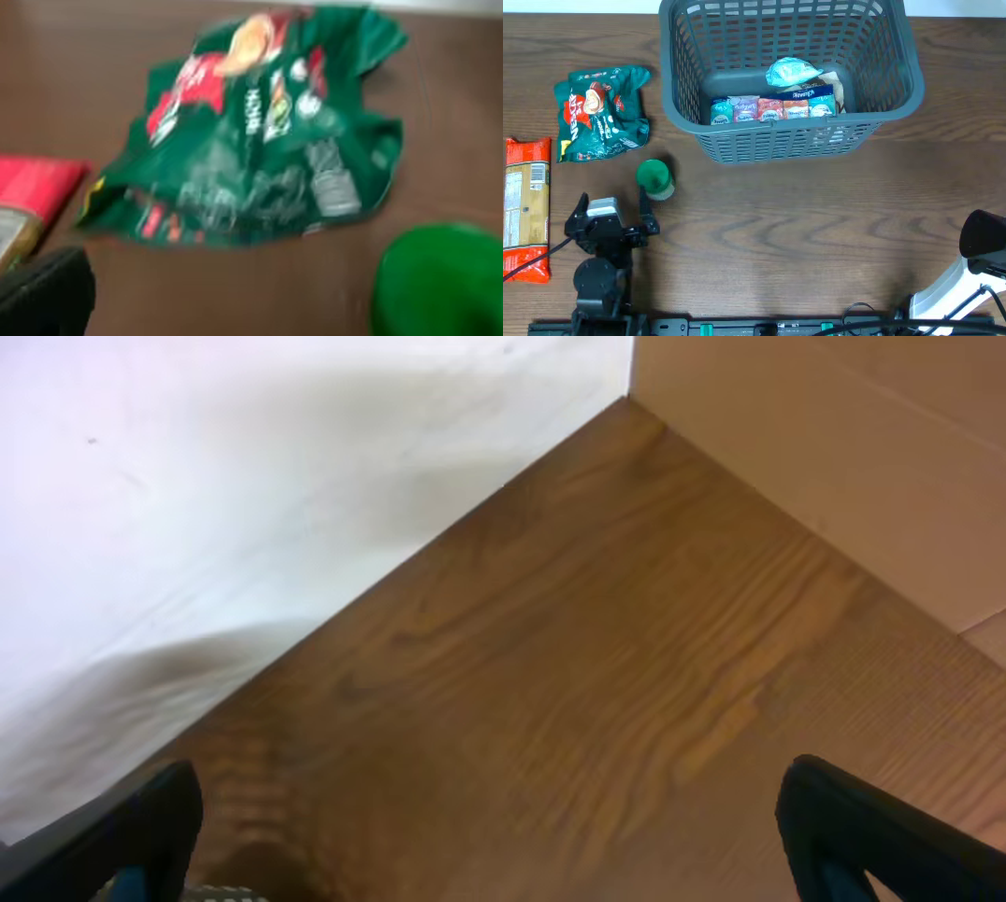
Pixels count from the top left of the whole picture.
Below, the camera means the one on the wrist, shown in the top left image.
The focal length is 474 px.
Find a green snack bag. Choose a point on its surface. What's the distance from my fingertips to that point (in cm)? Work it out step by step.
Where the fingertips would meet: pixel (314, 274), depth ≈ 9.5 cm
Green snack bag: pixel (257, 129), depth ≈ 27.7 cm
Ahead = object depth - fingertip depth = 27.7 - 9.5 = 18.2 cm
Right of the fingertips ≈ -3.4 cm
Down from the fingertips ≈ -2.1 cm
Straight-line distance = √(ahead² + right² + down²) = √(18.2² + (-3.4)² + (-2.1)²) = 18.6 cm
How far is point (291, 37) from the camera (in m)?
0.304
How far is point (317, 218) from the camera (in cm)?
29.9
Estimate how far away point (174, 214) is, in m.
0.286
